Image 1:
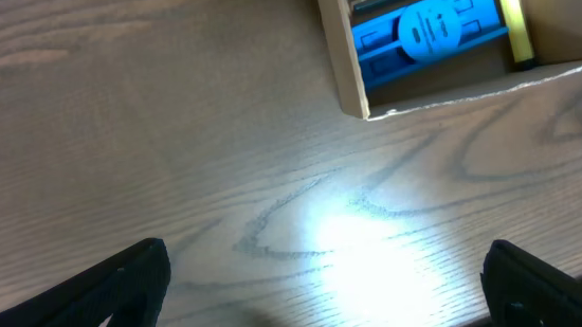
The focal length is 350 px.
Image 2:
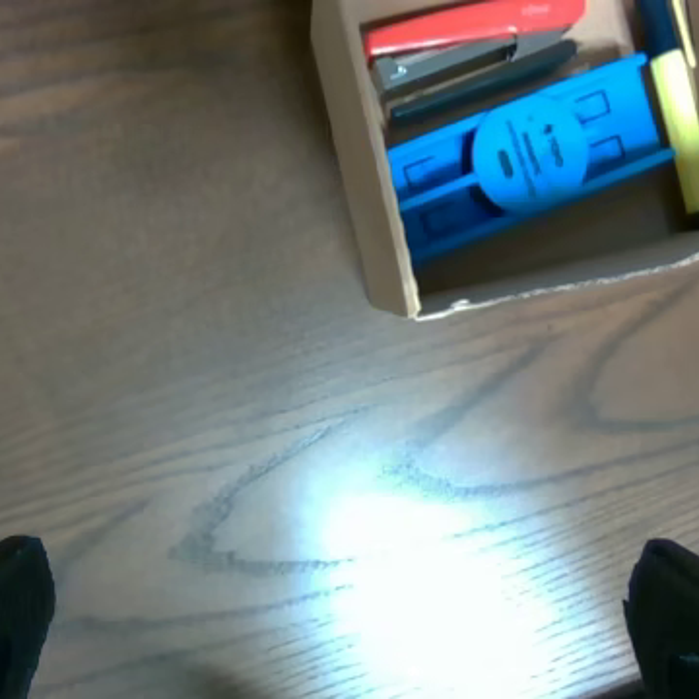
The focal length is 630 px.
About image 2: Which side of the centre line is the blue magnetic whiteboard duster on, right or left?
Right.
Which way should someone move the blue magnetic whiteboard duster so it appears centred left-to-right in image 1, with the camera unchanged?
Left.
